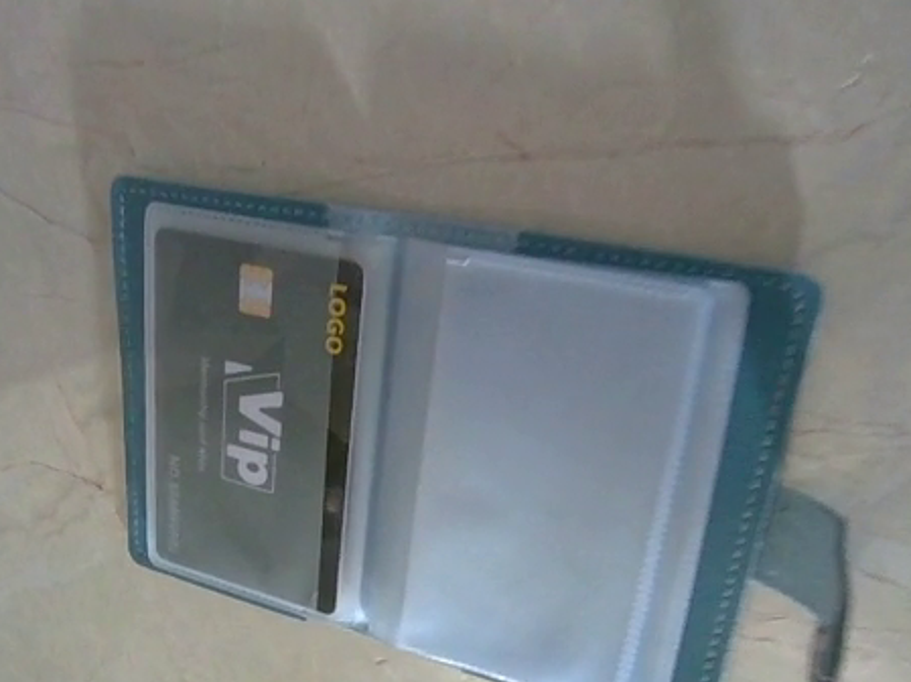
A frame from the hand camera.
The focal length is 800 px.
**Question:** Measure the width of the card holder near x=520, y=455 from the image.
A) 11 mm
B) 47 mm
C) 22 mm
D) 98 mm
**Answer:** D

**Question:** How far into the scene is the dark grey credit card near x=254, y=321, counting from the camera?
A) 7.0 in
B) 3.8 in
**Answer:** A

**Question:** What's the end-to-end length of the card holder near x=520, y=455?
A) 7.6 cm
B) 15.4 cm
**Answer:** B

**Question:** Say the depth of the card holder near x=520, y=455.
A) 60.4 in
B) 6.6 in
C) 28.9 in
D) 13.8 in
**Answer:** B

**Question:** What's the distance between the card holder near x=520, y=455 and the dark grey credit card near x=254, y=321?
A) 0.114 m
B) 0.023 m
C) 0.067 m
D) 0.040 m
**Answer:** C

